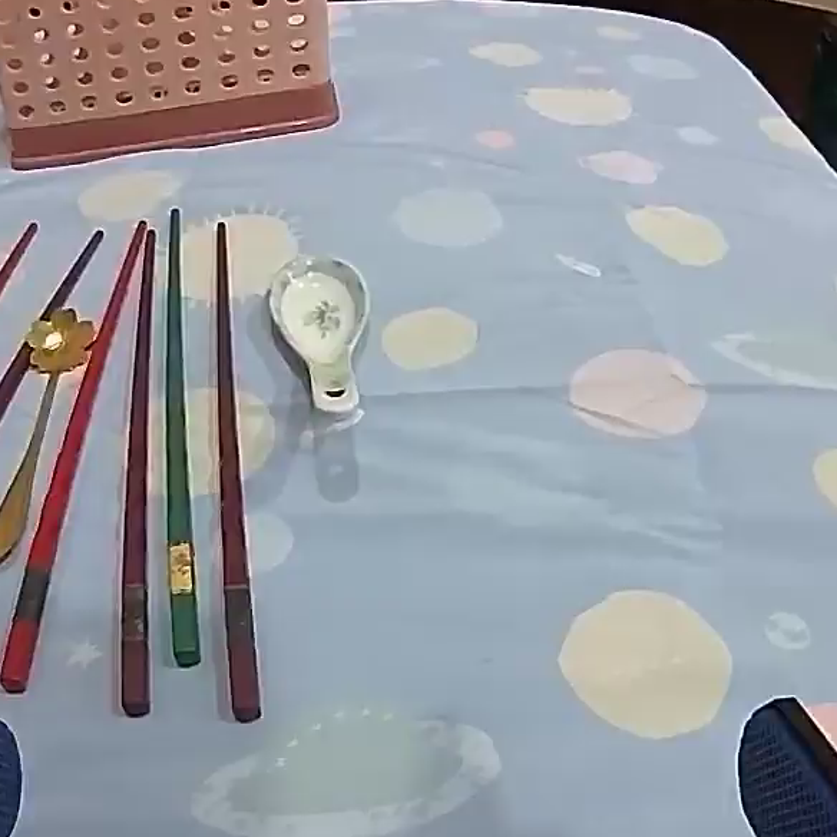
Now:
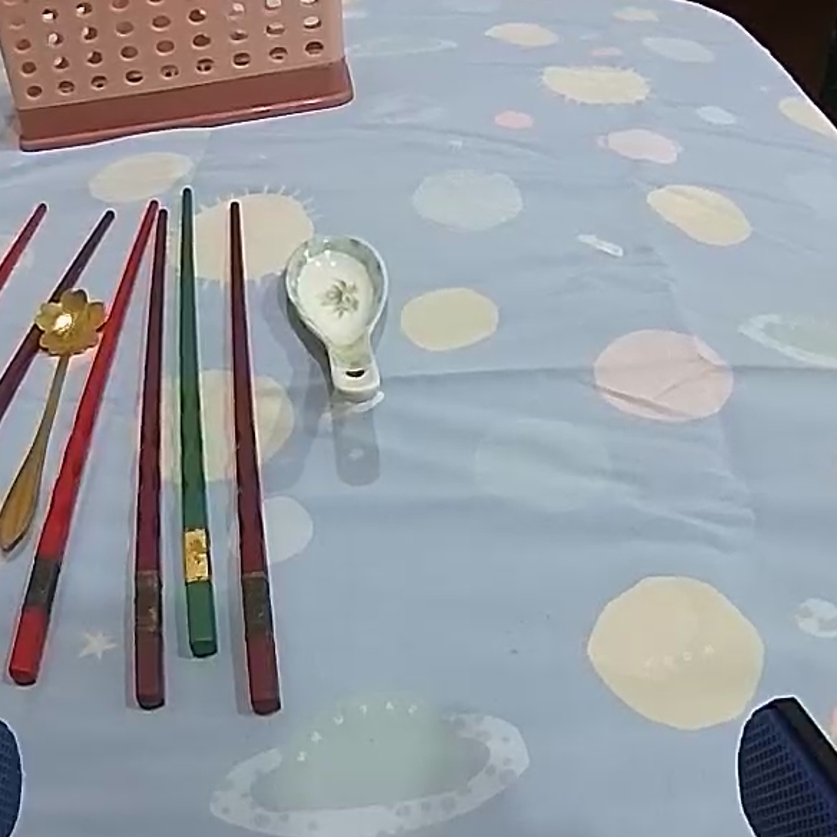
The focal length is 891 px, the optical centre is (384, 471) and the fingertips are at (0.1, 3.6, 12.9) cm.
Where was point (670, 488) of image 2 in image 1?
[641, 503]
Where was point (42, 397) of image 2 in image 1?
[32, 413]
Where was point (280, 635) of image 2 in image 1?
[261, 645]
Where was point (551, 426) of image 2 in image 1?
[526, 443]
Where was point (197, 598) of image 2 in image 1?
[181, 609]
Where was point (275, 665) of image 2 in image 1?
[256, 674]
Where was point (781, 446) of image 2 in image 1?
[753, 462]
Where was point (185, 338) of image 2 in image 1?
[171, 357]
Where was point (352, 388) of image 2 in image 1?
[332, 407]
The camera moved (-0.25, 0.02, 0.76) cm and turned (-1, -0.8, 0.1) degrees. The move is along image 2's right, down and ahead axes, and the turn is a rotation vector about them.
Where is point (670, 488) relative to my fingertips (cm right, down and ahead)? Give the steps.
Same point in image 1: (641, 503)
Lens distortion: too large to triangulate
Estimated depth ≈ 26.2 cm
Right of the camera ≈ 8.7 cm
Down from the camera ≈ 0.5 cm
From the fingertips = (right, down, depth) - fingertips = (8.7, 0.5, 26.2) - (0.1, 3.6, 12.9) = (8.6, -3.1, 13.3) cm
Between the fingers? no
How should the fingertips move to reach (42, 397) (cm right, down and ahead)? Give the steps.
Same point in image 1: (32, 413)
Lens distortion: too large to triangulate
Estimated depth ≈ 30.1 cm
Right of the camera ≈ -12.2 cm
Down from the camera ≈ -2.6 cm
From the fingertips = (right, down, depth) - fingertips = (-12.2, -2.6, 30.1) - (0.1, 3.6, 12.9) = (-12.3, -6.2, 17.2) cm
Between the fingers? no
